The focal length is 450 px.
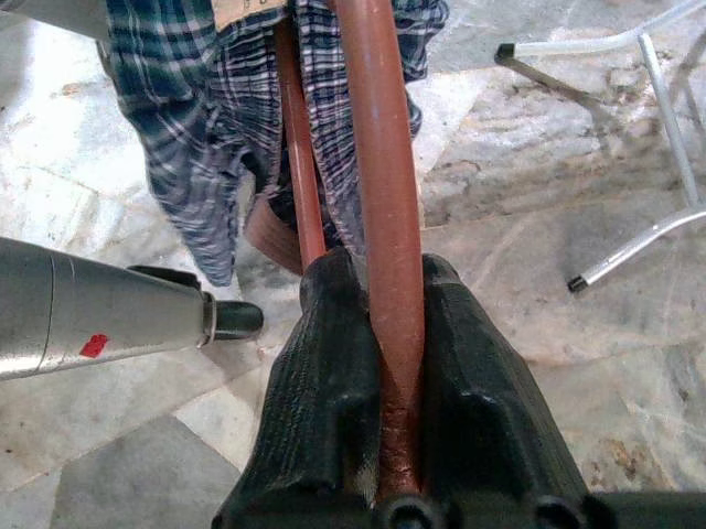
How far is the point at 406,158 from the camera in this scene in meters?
0.065

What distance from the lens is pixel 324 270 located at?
8.4 centimetres

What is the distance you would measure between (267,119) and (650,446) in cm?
96.2

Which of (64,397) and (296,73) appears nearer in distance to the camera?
(296,73)

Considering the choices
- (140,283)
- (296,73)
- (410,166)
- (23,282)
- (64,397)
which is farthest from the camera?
(64,397)

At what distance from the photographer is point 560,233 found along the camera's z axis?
2.841 ft

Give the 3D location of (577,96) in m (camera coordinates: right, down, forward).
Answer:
(0.456, -0.335, 0.908)

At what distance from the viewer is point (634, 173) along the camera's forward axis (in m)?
0.899

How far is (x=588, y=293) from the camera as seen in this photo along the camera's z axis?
0.852 metres

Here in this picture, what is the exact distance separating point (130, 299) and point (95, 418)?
1.820 ft

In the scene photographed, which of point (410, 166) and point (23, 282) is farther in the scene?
point (23, 282)

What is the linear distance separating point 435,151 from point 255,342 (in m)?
0.491

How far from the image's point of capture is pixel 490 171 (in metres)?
0.871

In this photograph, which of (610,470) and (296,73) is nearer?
(296,73)

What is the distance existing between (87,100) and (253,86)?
0.868 metres

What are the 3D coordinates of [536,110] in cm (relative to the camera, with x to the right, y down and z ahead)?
(36.8, -30.1, 89.6)

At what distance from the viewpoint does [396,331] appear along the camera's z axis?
0.215 feet

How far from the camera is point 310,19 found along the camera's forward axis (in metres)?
0.150

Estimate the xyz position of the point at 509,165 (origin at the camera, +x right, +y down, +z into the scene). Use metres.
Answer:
(0.305, -0.186, 0.876)

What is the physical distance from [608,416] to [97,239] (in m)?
0.997

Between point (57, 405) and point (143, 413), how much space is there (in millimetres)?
141

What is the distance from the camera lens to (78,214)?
82.8 centimetres

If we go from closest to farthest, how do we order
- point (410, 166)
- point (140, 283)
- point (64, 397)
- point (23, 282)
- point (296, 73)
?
1. point (410, 166)
2. point (296, 73)
3. point (23, 282)
4. point (140, 283)
5. point (64, 397)
